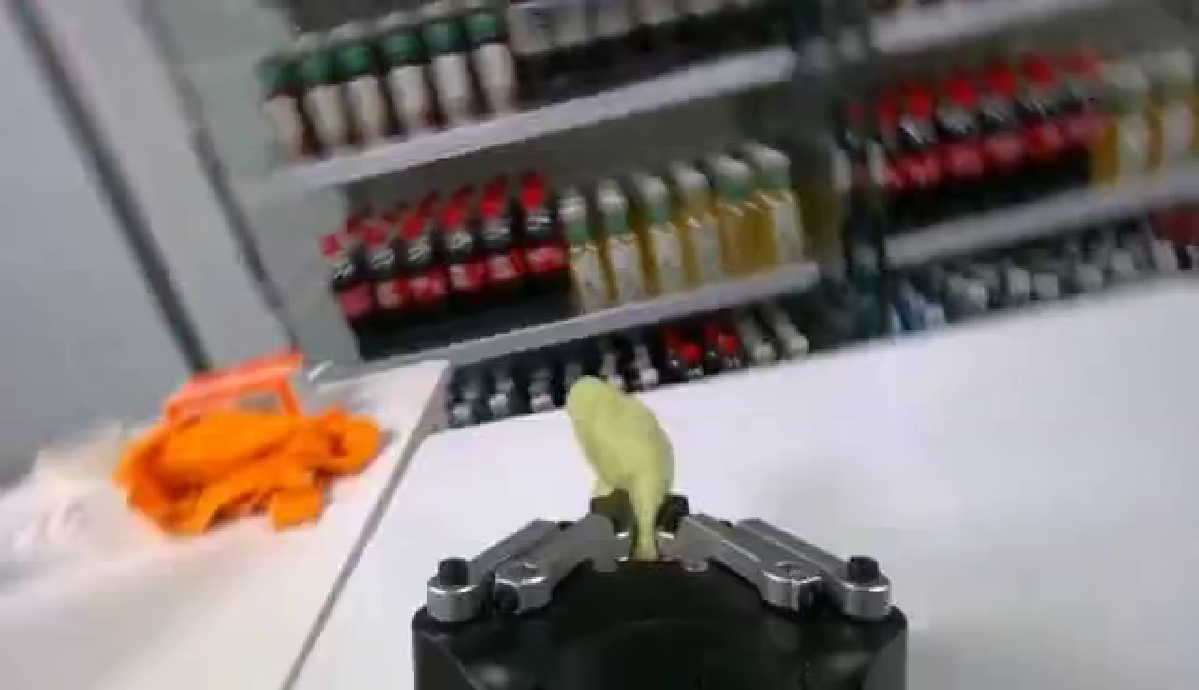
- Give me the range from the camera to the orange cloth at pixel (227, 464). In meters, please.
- 0.631 m
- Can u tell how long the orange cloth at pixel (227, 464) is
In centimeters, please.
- 24.1 cm
